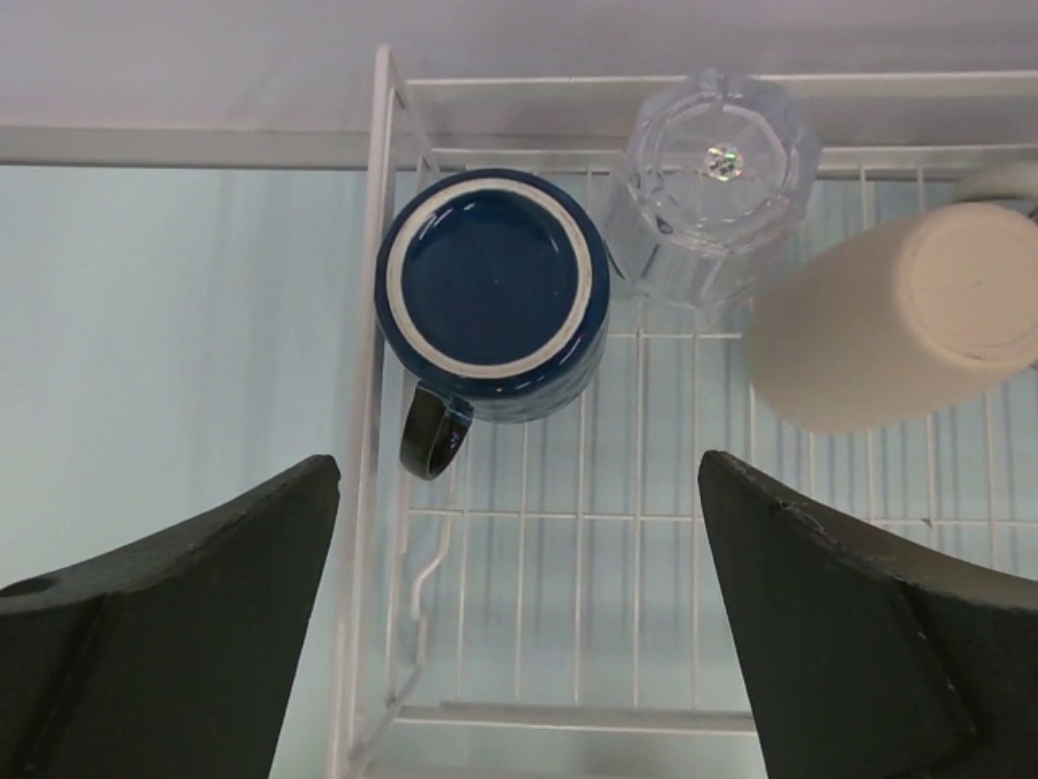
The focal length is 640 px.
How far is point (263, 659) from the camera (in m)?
0.107
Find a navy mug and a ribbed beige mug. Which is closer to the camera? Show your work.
Navy mug: pixel (492, 283), depth ≈ 21.6 cm
Ribbed beige mug: pixel (910, 317), depth ≈ 18.5 cm
Compare the depths: 18.5 < 21.6
Answer: ribbed beige mug
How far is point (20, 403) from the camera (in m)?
0.352
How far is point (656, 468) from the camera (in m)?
0.330
